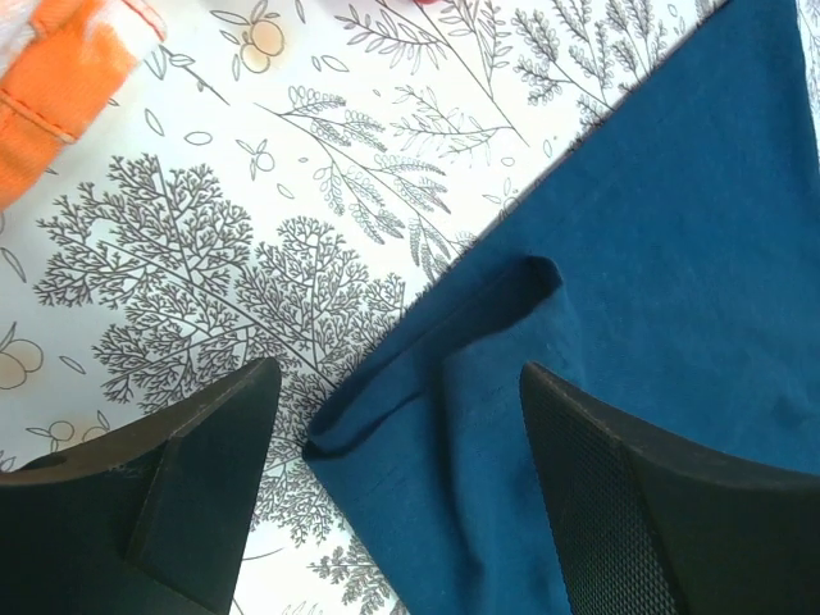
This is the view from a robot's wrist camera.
Compared with the jaws, is the blue cloth at (654,274) on the left or the right?
Answer: Right
For the fabric at (69,51), what's the left/right correction for the gripper?
Answer: 7.7 centimeters left
how far is the blue cloth at (654,274) in front of gripper along the direction its pointing
Answer: 8.6 centimeters
2 centimeters forward along the gripper axis — would that still leave it short of the fabric at (69,51)? True or false?
Answer: True
